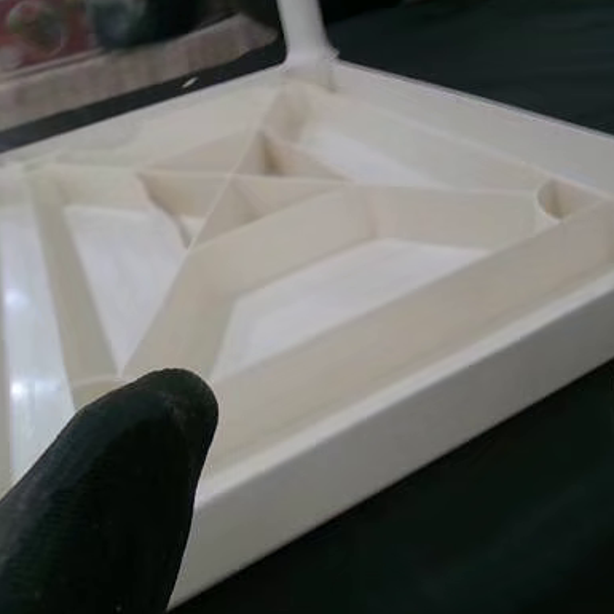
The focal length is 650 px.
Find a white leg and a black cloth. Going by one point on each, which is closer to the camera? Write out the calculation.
White leg: at (311, 55), depth ≈ 63.1 cm
Black cloth: at (511, 570), depth ≈ 18.4 cm
Depths: 18.4 < 63.1
Answer: black cloth
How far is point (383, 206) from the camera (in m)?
0.36
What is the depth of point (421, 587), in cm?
18.4
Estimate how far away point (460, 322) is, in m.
0.25
